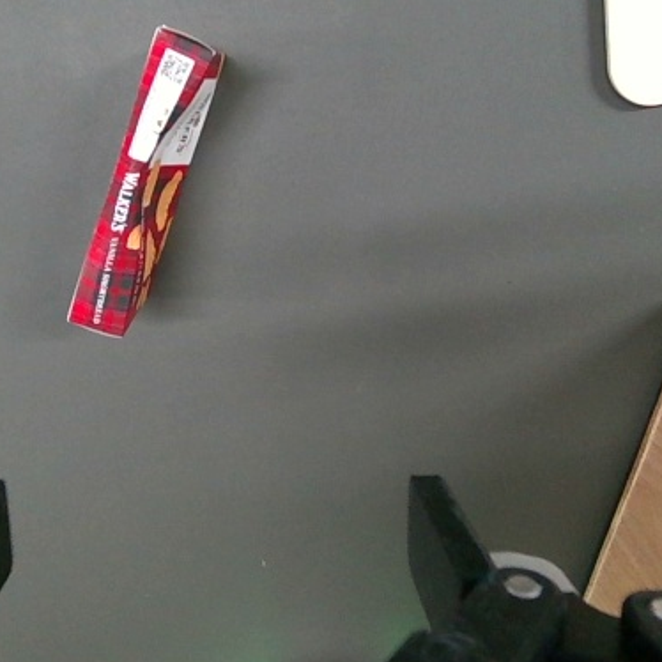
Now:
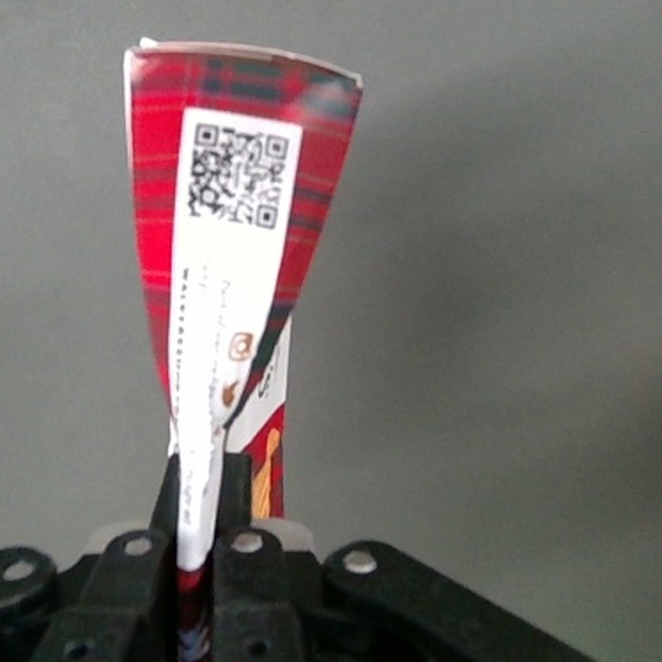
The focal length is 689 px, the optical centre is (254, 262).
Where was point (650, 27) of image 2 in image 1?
[563, 87]
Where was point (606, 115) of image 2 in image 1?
[513, 149]
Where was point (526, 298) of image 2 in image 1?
[416, 282]
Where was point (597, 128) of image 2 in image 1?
[503, 157]
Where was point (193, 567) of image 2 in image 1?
moved
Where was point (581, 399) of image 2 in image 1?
[441, 378]
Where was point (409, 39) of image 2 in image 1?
[370, 45]
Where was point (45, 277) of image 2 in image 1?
[29, 161]
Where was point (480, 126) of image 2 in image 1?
[411, 131]
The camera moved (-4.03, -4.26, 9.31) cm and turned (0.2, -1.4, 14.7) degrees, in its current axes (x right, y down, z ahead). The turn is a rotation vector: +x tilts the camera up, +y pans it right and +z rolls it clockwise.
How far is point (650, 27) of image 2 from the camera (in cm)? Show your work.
Match in image 1: (563, 87)
Lens distortion: small
With the camera's turn undone = (563, 87) rotated by (-0.2, 1.4, -14.7) degrees = (528, 12)
Parallax in x = 528 - 650 = -122 px
Pixels from centre = 528 - 254 = 274 px
Depth = (focal length × move right - pixels from centre × move ahead) / parallax = (689 × (-4.03) - 274 × 9.31) / (-122) = (-2776.67 - 2550.94) / (-122) = -5327.61 / (-122) = 43.7 cm
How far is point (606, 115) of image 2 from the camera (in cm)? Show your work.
Match in image 1: (513, 149)
Lens distortion: small
With the camera's turn undone = (513, 149) rotated by (-0.2, 1.4, -14.7) degrees = (495, 86)
Parallax in x = 495 - 606 = -111 px
Pixels from centre = 495 - 254 = 241 px
Depth = (focal length × move right - pixels from centre × move ahead) / parallax = (689 × (-4.03) - 241 × 9.31) / (-111) = (-2776.67 - 2243.71) / (-111) = -5020.38 / (-111) = 45.2 cm
